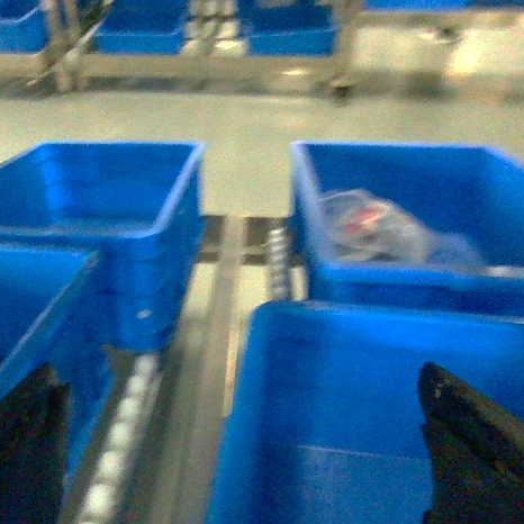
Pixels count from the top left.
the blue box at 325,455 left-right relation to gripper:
right
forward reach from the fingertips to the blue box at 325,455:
20.4 cm
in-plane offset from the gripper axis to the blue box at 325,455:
right: 10.9 cm, then down: 28.7 cm
